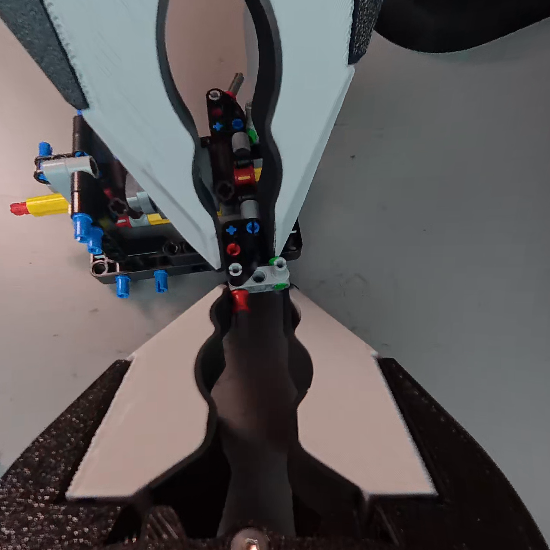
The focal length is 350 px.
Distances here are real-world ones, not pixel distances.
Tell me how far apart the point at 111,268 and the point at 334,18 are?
11.2 cm

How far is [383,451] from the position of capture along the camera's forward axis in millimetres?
67

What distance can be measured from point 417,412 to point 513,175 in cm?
16.1

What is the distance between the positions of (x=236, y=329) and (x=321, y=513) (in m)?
0.088

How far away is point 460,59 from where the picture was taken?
21.2 cm

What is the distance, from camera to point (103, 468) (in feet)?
0.199

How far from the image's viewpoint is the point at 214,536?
11.7 centimetres

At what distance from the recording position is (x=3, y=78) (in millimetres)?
186

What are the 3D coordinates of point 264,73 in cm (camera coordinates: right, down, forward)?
(-0.3, -5.1, 10.1)

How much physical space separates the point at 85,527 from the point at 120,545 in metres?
0.010

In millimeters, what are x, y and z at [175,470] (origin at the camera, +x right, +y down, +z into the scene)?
(-19, 38, 60)

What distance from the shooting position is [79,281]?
0.151 m

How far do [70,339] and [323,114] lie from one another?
0.128 m

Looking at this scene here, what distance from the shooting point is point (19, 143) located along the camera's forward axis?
17.3 centimetres

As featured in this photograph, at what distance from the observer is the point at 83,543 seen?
4.8 centimetres

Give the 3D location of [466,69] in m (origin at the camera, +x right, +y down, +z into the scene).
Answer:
(0.102, -0.106, 0.210)

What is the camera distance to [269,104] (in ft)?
0.323
